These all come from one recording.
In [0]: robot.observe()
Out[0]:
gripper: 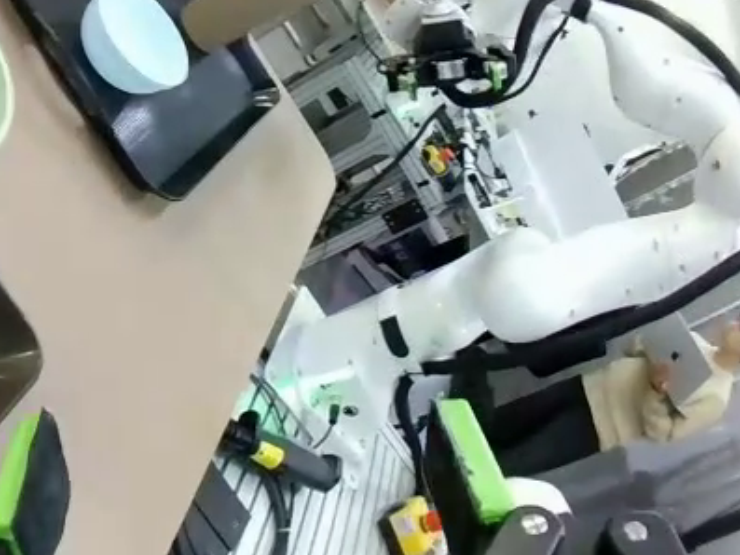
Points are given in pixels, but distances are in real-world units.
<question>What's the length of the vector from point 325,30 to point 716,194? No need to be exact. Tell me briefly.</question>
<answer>It's about 3.17 meters.</answer>
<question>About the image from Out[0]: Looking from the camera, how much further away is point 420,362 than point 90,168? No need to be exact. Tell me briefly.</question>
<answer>0.41 meters behind.</answer>
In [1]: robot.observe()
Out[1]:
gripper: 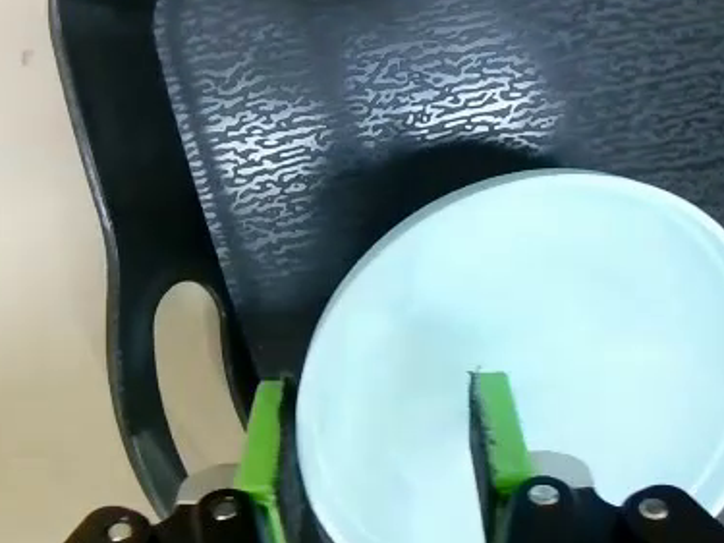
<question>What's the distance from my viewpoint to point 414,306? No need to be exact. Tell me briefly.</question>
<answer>It's roughly 0.16 meters from the lens.</answer>
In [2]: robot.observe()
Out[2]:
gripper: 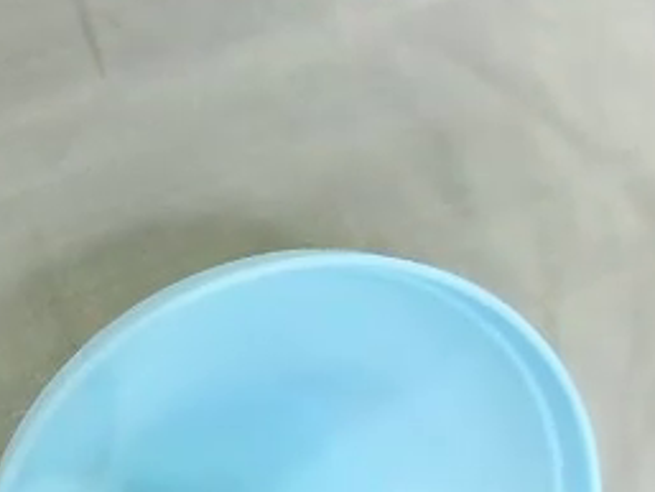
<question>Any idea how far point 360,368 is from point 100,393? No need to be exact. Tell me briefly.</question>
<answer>Around 0.05 meters, point to point.</answer>
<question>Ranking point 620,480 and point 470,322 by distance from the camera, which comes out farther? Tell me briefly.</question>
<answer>Point 620,480 is further.</answer>
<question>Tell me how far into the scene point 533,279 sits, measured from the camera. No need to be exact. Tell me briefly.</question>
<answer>I'd say 0.22 meters.</answer>
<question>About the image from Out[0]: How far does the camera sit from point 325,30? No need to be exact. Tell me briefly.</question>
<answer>That's 3.60 meters.</answer>
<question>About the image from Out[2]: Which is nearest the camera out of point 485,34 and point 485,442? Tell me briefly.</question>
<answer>Should be point 485,442.</answer>
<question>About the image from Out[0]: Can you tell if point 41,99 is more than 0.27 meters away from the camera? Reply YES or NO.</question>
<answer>YES</answer>
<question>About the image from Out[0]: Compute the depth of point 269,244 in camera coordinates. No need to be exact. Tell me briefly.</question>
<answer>About 0.74 meters.</answer>
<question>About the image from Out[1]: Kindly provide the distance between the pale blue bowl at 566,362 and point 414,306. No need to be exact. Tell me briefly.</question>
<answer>Close to 0.05 meters.</answer>
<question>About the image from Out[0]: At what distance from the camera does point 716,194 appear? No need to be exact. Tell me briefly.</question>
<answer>Depth: 0.78 meters.</answer>
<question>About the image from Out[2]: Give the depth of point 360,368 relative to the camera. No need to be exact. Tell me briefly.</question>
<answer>Depth: 0.17 meters.</answer>
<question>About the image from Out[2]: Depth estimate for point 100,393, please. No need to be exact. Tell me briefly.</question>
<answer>It's 0.15 meters away.</answer>
